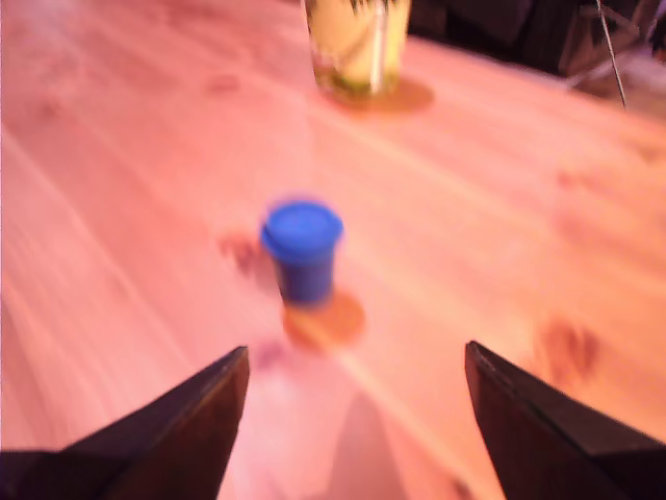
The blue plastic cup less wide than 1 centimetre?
no
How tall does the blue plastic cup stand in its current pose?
4.1 centimetres
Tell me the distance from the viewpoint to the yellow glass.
35.1 centimetres
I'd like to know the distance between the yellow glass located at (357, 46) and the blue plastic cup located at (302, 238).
22.1 centimetres
